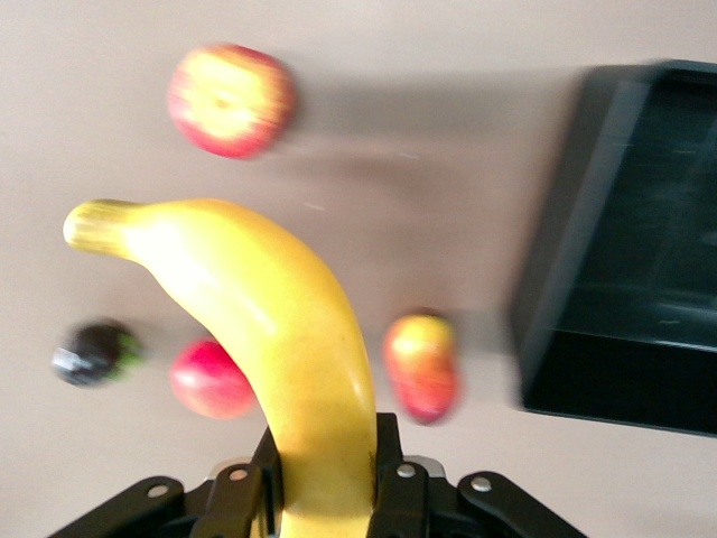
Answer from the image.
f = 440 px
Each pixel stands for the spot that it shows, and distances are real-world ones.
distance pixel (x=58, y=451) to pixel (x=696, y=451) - 30 inches
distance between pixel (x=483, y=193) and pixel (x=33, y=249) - 16 inches
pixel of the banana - (x=268, y=336)
